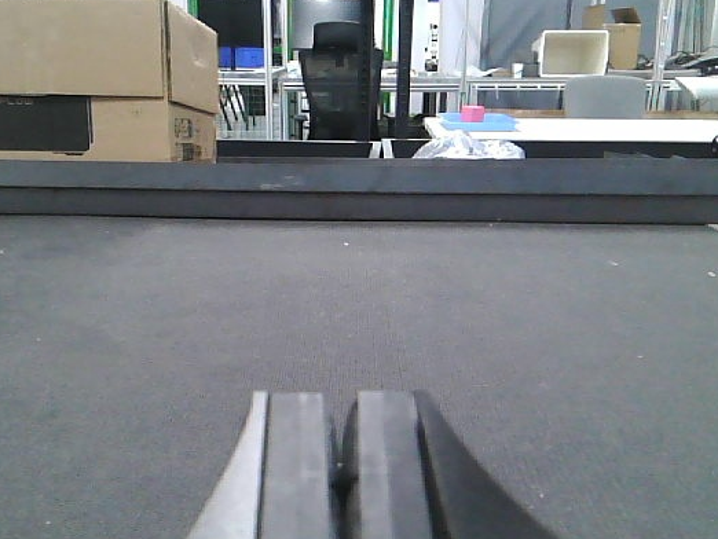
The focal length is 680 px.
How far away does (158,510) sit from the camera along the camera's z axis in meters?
0.357

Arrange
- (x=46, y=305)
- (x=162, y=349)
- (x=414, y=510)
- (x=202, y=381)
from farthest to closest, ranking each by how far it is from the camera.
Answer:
1. (x=46, y=305)
2. (x=162, y=349)
3. (x=202, y=381)
4. (x=414, y=510)

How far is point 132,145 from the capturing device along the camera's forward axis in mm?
912

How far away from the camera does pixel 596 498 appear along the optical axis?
37.1 centimetres

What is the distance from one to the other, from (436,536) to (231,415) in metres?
0.381

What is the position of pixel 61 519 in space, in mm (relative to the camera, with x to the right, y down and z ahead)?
(-153, 128, 350)

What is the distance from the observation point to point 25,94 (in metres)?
0.894

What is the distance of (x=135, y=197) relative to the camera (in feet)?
2.984

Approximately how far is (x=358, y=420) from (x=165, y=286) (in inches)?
23.62

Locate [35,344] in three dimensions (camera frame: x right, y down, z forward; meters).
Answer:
(-0.260, 0.060, 0.544)

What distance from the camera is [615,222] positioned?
0.890 m

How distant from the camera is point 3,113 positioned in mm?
902

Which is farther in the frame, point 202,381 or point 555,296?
point 555,296

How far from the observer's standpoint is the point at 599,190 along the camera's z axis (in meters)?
0.879

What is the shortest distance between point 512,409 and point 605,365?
0.104 m

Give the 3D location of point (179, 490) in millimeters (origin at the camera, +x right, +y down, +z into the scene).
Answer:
(-98, 121, 373)

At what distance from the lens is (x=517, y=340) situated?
0.561 meters

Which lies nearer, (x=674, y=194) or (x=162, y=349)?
(x=162, y=349)

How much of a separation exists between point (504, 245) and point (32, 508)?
58.3 cm

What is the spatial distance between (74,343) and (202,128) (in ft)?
1.886

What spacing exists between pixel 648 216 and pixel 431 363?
0.503 meters

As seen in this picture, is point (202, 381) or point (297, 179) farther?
point (297, 179)

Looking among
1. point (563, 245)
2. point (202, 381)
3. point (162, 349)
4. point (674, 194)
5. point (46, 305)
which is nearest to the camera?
point (202, 381)
